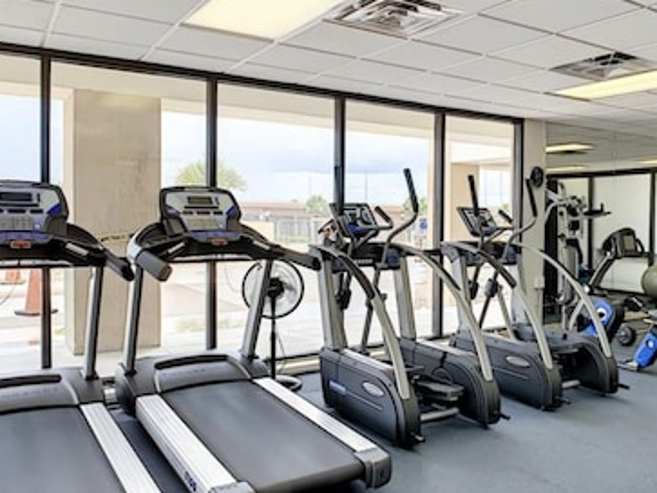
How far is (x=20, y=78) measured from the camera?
5.47 metres

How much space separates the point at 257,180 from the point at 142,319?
75.4 inches

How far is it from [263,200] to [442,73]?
207cm

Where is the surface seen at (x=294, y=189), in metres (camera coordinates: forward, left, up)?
(6.44, 0.31, 0.54)

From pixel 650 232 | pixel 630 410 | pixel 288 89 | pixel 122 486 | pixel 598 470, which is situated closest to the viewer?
pixel 122 486

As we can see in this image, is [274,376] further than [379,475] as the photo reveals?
Yes

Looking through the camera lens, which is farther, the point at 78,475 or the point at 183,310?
the point at 183,310

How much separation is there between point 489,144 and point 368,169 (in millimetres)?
2061

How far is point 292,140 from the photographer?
6.45 m

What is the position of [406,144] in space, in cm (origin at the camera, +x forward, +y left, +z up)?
(716, -85, 111)

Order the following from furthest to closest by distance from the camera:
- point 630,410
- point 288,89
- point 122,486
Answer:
point 288,89
point 630,410
point 122,486

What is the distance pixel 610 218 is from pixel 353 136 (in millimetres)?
7106

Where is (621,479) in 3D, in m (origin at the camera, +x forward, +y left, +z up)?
(3.44, -1.62, -1.29)

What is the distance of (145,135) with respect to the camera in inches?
261

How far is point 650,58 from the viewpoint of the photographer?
445 cm

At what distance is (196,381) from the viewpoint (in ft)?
14.6

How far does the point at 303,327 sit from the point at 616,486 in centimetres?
421

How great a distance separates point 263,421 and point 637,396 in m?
3.17

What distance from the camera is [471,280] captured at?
6170 millimetres

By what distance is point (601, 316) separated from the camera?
6.16 meters

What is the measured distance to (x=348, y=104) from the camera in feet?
21.2

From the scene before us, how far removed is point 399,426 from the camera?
3988mm

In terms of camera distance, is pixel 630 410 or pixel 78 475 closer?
pixel 78 475
